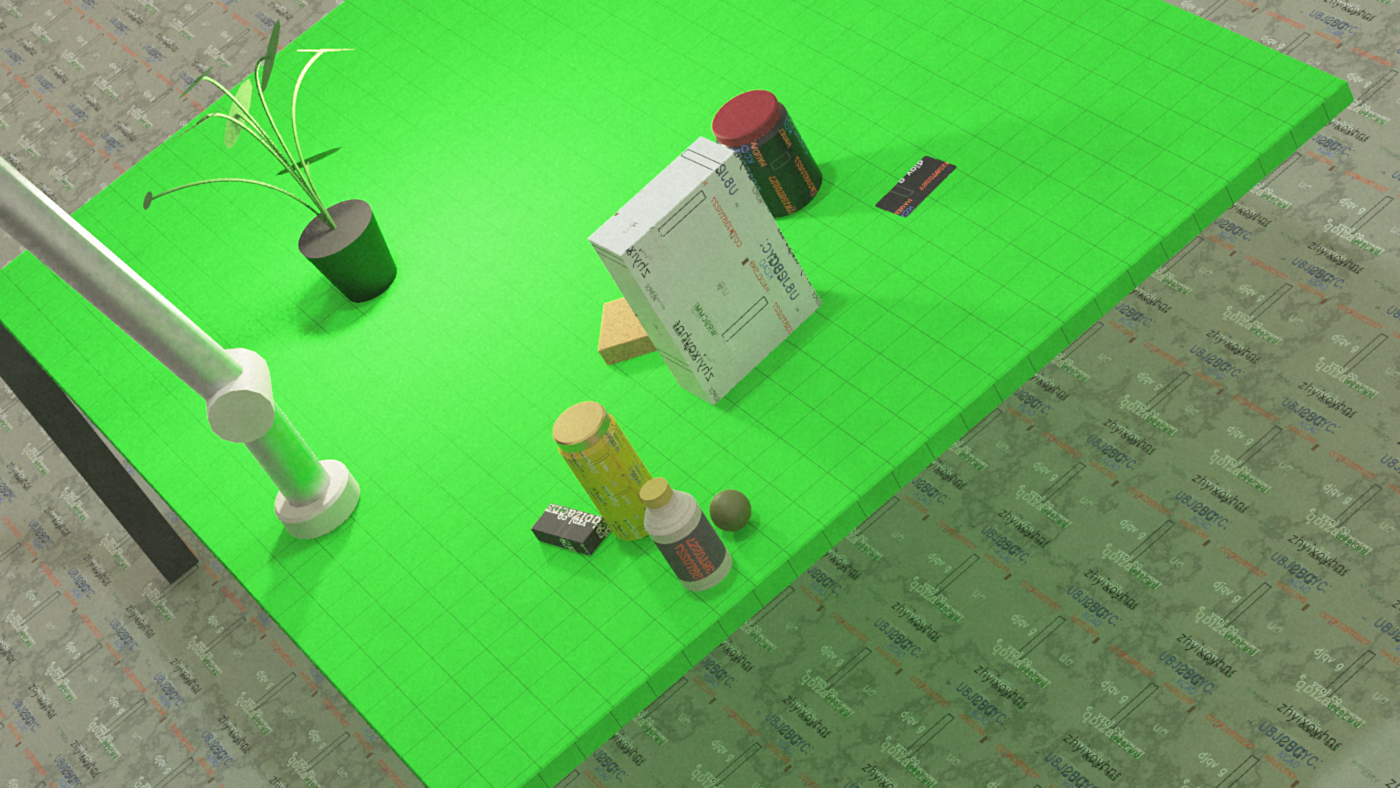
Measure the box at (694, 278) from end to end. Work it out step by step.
Actual size ≈ 17.5 cm
Opposite edges: (636, 315), (777, 227)
Size in the image = √((777 − 636)² + (315 − 227)²) = 166 px
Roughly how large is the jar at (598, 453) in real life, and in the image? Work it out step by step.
Actual size ≈ 14.0 cm
Opposite edges: (568, 408), (643, 520)
Size in the image = √((643 − 568)² + (520 − 408)²) = 135 px
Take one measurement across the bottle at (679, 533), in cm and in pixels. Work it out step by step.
Actual size ≈ 5.6 cm
Opposite edges: (658, 548), (705, 517)
Size in the image = √((705 − 658)² + (548 − 517)²) = 56 px
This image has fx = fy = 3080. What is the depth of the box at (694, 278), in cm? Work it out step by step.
Depth = focal length × actual size / size in the image = 3080 × 17.5 / 166 = 324.7 cm
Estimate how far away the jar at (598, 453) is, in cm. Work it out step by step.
Depth = focal length × actual size / size in the image = 3080 × 14.0 / 135 = 319.4 cm
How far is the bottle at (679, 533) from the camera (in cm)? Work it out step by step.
Depth = focal length × actual size / size in the image = 3080 × 5.6 / 56 = 308.0 cm
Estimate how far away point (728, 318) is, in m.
3.23
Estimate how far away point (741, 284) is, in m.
3.23
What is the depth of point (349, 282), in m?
3.67
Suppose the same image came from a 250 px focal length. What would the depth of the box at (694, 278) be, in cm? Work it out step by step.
Depth = focal length × actual size / size in the image = 250 × 17.5 / 166 = 26.4 cm
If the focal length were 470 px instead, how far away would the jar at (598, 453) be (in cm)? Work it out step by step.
Depth = focal length × actual size / size in the image = 470 × 14.0 / 135 = 48.7 cm
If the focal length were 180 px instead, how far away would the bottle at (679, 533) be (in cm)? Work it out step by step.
Depth = focal length × actual size / size in the image = 180 × 5.6 / 56 = 18.0 cm
